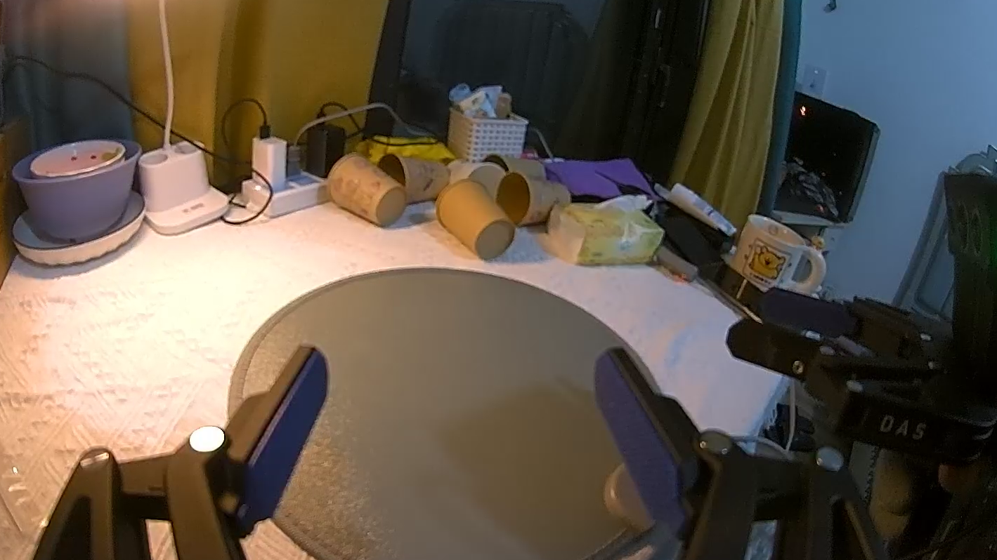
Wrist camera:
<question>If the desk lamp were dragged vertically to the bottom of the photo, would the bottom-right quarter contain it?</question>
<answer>No.</answer>
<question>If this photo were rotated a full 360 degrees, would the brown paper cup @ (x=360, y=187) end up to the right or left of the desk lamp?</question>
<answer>Right.</answer>
